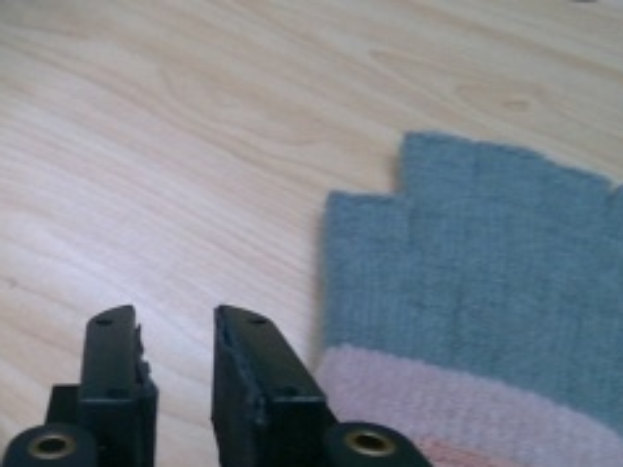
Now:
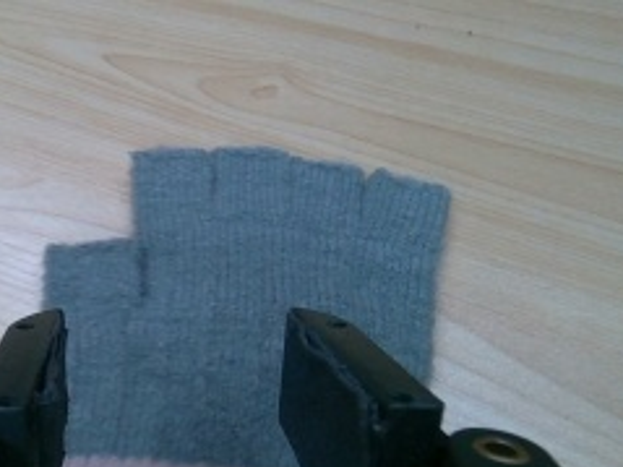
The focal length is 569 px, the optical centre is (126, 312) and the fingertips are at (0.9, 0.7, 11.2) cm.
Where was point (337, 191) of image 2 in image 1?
[587, 194]
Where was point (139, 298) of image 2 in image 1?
[408, 245]
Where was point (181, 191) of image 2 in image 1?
[447, 170]
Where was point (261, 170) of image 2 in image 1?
[520, 166]
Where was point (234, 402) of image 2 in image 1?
[496, 334]
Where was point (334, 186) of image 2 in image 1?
[585, 190]
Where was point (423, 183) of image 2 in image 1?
out of view
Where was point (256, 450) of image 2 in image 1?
[514, 371]
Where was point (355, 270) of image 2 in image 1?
[600, 258]
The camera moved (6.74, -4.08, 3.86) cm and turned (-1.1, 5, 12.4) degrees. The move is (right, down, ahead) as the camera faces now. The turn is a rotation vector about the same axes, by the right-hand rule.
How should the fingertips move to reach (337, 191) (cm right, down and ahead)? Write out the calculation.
Match in image 1: (587, 194)
Lens distortion: small
Corrected for the turn = (587, 194) rotated by (1.1, -5, -12.4) degrees = (478, 104)
Shift in x = 478 − 337 = 141 px
Pixels from centre = 478 − 126 = 352 px
Depth = (focal length × move right − pixels from centre × move ahead) ÷ shift = (569 × 6.74 − 352 × 3.86) ÷ 141 = (3835.06 − 1358.72) ÷ 141 = 2476.34 ÷ 141 = 17.6 cm
Right of the camera = (x − centre x) × depth ÷ focal length = (337 − 126) × 17.6 ÷ 569 = 6.5 cm
Down from the camera = (y − centre y) × depth ÷ focal length = (191 − 312) × 17.6 ÷ 569 = -3.7 cm
From the fingertips = (right, down, depth) − fingertips = (6.5, -3.7, 17.6) − (0.9, 0.7, 11.2) = (5.6, -4.4, 6.4) cm
Is that point where the fingertips would close? no
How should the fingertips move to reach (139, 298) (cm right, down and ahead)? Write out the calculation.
Match in image 1: (408, 245)
Lens distortion: small
Corrected for the turn = (408, 245) rotated by (1.1, -5, -12.4) degrees = (329, 185)
Shift in x = 329 − 139 = 190 px
Pixels from centre = 329 − 126 = 203 px
Depth = (focal length × move right − pixels from centre × move ahead) ÷ shift = (569 × 6.74 − 203 × 3.86) ÷ 190 = (3835.06 − 783.58) ÷ 190 = 3051.48 ÷ 190 = 16.1 cm
Right of the camera = (x − centre x) × depth ÷ focal length = (139 − 126) × 16.1 ÷ 569 = 0.4 cm
Down from the camera = (y − centre y) × depth ÷ focal length = (298 − 312) × 16.1 ÷ 569 = -0.4 cm
From the fingertips = (right, down, depth) − fingertips = (0.4, -0.4, 16.1) − (0.9, 0.7, 11.2) = (-0.5, -1.1, 4.9) cm
Is that point where the fingertips would close? no
